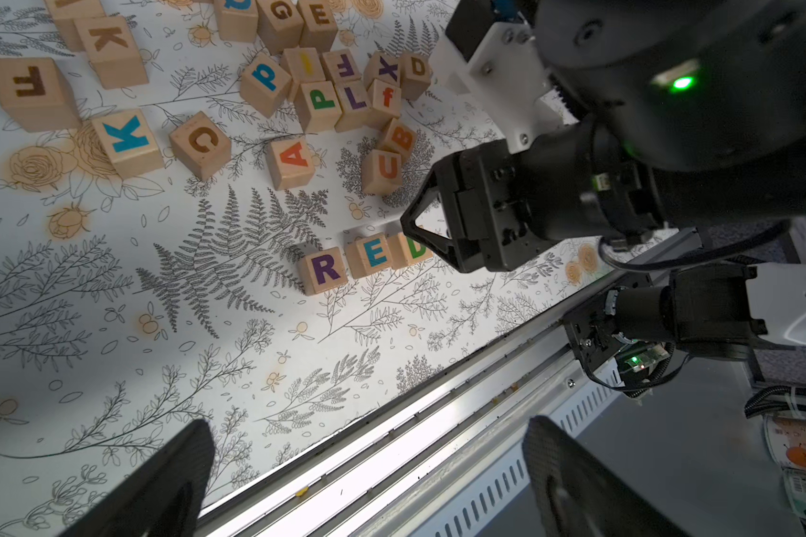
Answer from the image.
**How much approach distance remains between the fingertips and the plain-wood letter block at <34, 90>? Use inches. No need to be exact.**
Around 6 inches

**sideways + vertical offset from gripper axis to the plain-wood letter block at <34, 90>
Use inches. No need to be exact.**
Left 8 inches, then up 3 inches

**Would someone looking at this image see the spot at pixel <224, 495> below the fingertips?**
Yes

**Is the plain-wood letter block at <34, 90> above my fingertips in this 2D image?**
Yes

